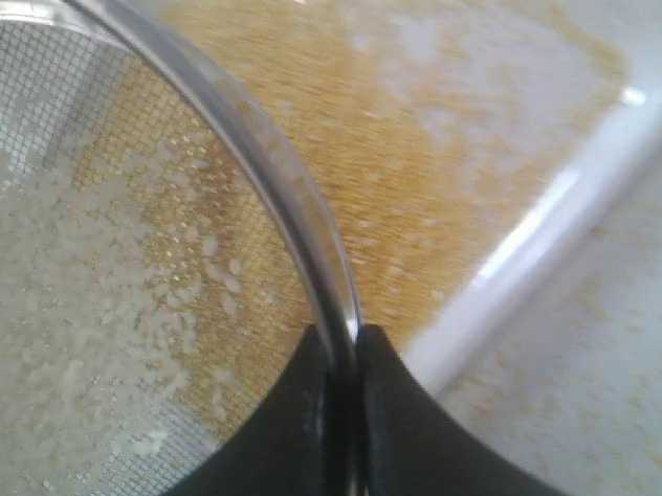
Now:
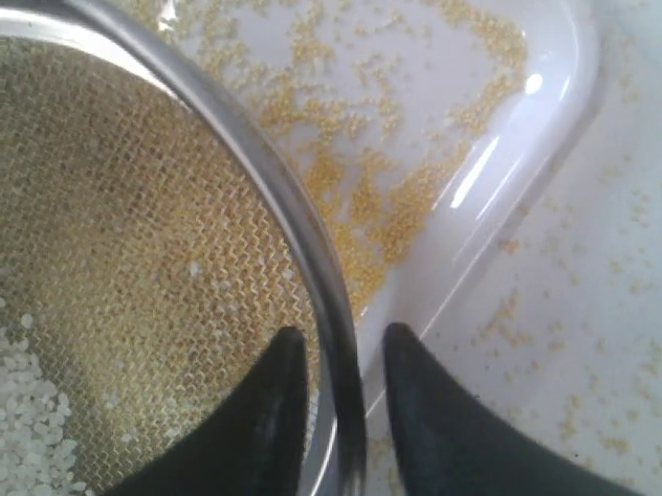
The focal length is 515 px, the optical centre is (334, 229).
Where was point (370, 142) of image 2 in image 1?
[489, 129]
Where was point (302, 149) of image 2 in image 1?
[435, 127]
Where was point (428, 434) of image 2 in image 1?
on the gripper
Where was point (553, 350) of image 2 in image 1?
[610, 321]
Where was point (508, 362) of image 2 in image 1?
[570, 325]
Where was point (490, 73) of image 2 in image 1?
[595, 90]
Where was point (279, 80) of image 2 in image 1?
[428, 73]
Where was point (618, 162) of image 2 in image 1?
out of view
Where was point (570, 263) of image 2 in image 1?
[637, 251]
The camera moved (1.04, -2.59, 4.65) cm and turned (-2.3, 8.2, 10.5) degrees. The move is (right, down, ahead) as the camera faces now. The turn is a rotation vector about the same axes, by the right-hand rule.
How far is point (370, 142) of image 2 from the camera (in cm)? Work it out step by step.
In image 1: (489, 129)
Lens distortion: small
Without the rotation = (489, 129) rotated by (2.3, -8.2, -10.5) degrees = (391, 91)
Disparity in y = 91 - 142 = -51 px
Pixels from centre = 91 - 229 = -138 px
Depth = (focal length · move down - pixels from centre · move ahead) / disparity = (515 · (-2.59) - (-138) · 4.65) / (-51) = (-1333.85 - (-641.7)) / (-51) = -692.15 / (-51) = 13.6 cm
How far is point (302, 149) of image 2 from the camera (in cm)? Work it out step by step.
In image 1: (435, 127)
Lens distortion: small
Without the rotation = (435, 127) rotated by (2.3, -8.2, -10.5) degrees = (339, 97)
Disparity in y = 97 - 149 = -52 px
Pixels from centre = 97 - 229 = -132 px
Depth = (focal length · move down - pixels from centre · move ahead) / disparity = (515 · (-2.59) - (-132) · 4.65) / (-52) = (-1333.85 - (-613.8)) / (-52) = -720.05 / (-52) = 13.8 cm
